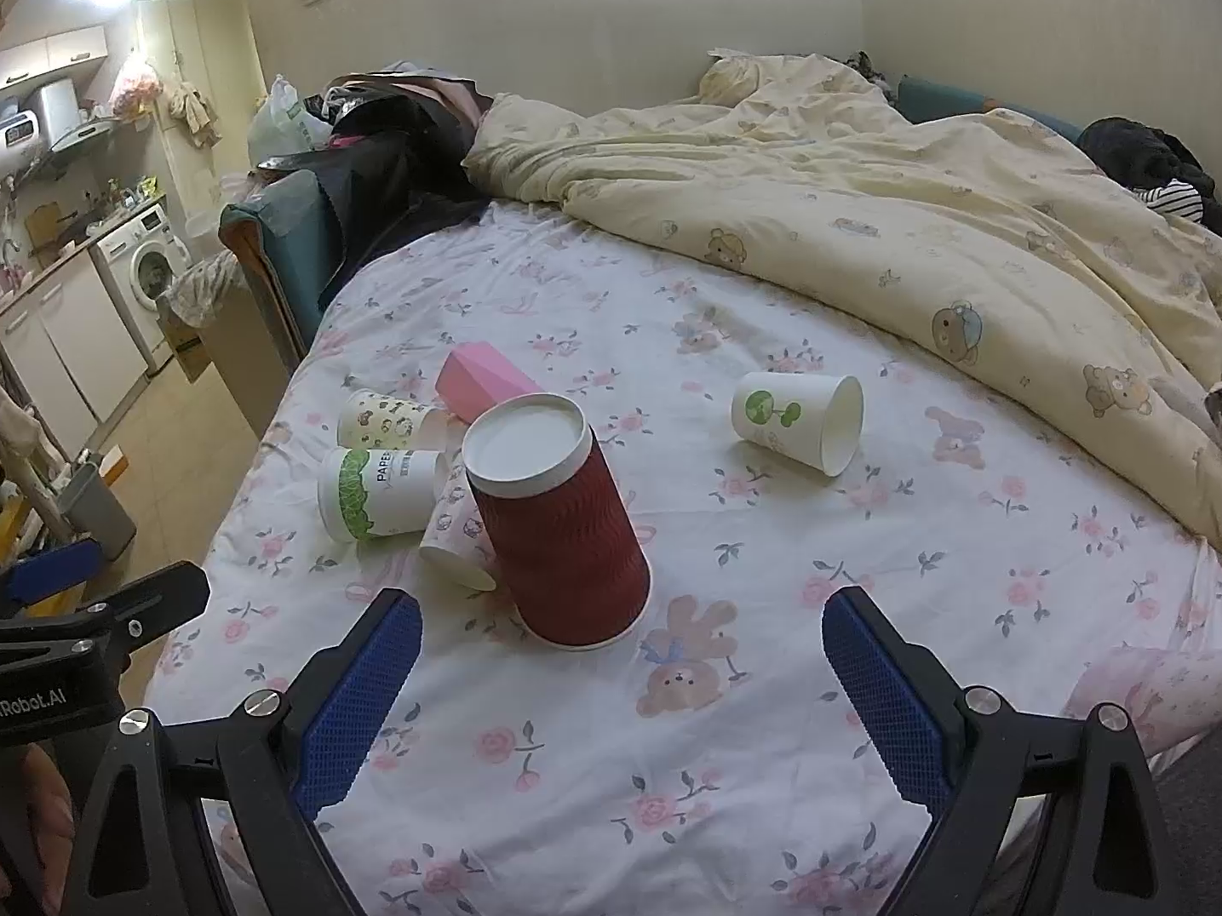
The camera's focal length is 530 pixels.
Looking at the image, the dark red ribbed cup is positioned relative to the pink box located at (479, 375) in this vertical direction: down.
toward the pink box located at (479, 375), the camera-relative depth direction for the dark red ribbed cup: farther
